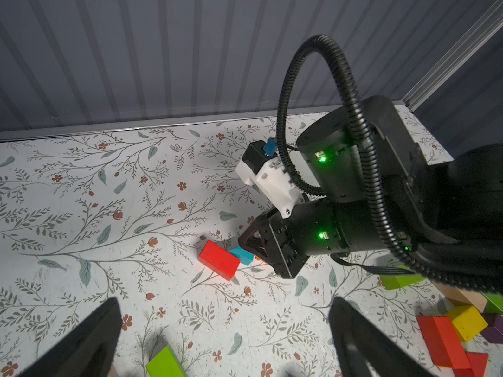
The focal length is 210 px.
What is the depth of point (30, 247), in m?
0.31
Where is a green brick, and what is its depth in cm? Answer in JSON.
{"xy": [394, 282], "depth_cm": 35.3}
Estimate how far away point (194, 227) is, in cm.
36.6
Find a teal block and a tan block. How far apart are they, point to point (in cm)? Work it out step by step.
Teal block: pixel (246, 257), depth: about 32.6 cm
Tan block: pixel (463, 299), depth: about 35.2 cm
Difference across the image: about 37.1 cm
Depth difference = 35.2 - 32.6 = 2.6 cm
Distance = sqrt(difference across the image^2 + depth difference^2) = sqrt(37.1^2 + 2.6^2) = 37.2 cm
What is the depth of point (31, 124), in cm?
43.0
